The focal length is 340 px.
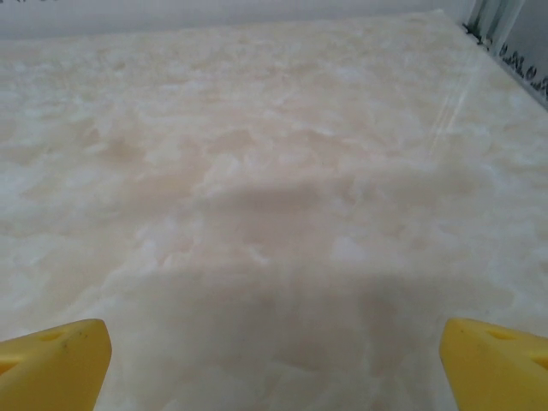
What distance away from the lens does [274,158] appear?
242 mm

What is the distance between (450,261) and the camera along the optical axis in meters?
0.18

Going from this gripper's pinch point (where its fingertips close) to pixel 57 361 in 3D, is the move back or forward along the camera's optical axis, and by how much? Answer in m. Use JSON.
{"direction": "back", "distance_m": 0.020}

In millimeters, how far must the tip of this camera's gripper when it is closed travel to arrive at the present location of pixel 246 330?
75

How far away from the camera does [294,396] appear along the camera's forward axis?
0.470ft

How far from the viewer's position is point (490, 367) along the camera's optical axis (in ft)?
0.24

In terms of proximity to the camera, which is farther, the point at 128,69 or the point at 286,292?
the point at 128,69

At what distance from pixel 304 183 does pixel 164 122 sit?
13.2 cm

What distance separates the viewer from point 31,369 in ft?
0.22

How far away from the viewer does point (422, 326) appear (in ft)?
0.53

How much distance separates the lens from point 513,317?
0.532 ft

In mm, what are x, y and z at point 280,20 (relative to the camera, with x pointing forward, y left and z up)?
(412, -8, 232)

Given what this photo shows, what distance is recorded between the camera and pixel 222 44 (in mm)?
364

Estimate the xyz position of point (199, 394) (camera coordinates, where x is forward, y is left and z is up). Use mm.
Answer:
(145, 33, -80)

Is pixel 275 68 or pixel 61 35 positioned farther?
pixel 61 35

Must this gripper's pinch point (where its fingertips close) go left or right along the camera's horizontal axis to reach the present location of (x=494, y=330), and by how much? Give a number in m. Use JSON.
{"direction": "right", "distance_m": 0.053}

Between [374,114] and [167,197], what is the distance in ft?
0.57

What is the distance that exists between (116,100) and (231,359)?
0.25 m

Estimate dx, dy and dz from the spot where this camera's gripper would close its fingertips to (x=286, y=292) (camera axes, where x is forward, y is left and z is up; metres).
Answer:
(0.081, -0.006, -0.008)

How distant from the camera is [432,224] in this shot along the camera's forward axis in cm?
20.0

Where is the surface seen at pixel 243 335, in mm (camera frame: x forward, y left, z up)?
(161, 15, -61)

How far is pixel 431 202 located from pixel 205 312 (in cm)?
15.1

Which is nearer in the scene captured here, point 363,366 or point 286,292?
point 363,366

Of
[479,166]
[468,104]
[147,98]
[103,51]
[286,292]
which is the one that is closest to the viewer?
[286,292]

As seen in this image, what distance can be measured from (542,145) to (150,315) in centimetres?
28.5

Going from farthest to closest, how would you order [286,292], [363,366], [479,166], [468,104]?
[468,104], [479,166], [286,292], [363,366]

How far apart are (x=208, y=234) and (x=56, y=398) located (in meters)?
0.13
